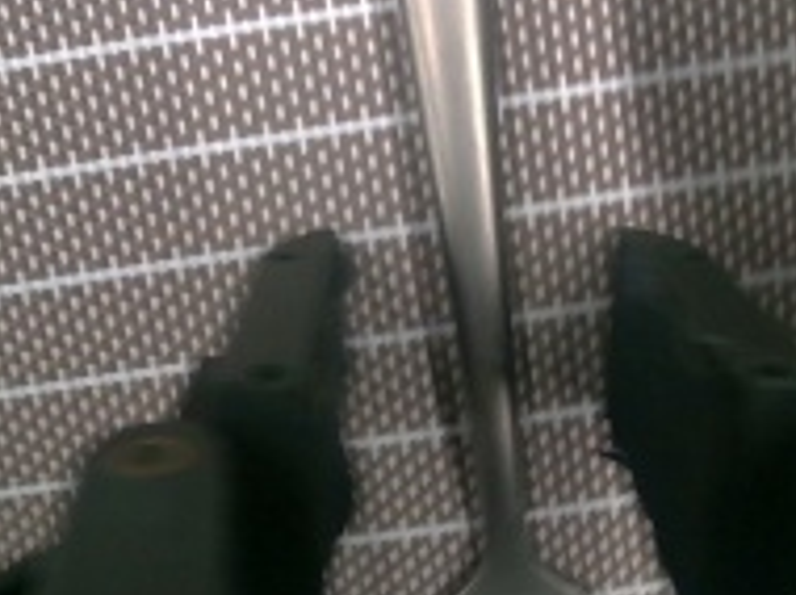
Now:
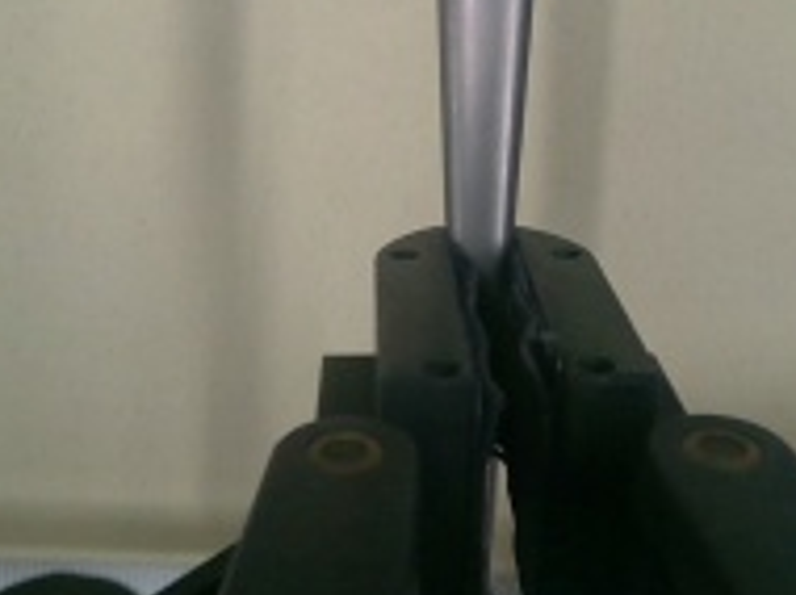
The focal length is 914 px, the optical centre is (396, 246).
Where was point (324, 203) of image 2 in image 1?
out of view
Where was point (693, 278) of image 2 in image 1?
out of view
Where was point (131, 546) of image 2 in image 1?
out of view
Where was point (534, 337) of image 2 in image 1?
on the gripper
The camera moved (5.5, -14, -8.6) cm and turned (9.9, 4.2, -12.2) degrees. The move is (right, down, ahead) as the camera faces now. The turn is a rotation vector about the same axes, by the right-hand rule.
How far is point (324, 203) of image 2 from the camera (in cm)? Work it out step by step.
Same point in image 1: out of view, so can't triangulate
Depth ≈ 18.4 cm
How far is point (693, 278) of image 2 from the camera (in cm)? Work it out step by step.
Same point in image 1: out of view, so can't triangulate
Depth ≈ 18.9 cm
